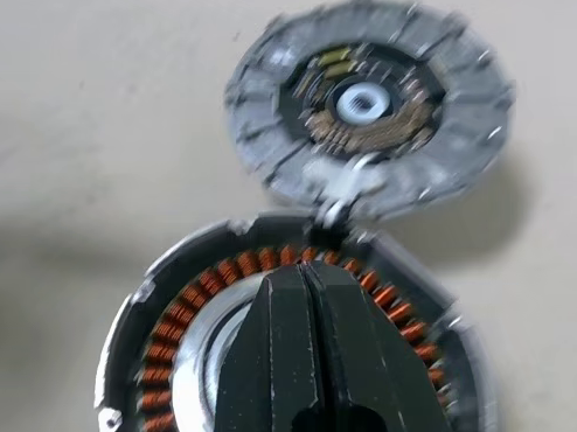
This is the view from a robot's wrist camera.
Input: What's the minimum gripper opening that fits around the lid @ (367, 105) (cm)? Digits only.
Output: 9.2
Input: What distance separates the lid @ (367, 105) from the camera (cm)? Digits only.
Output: 15.3
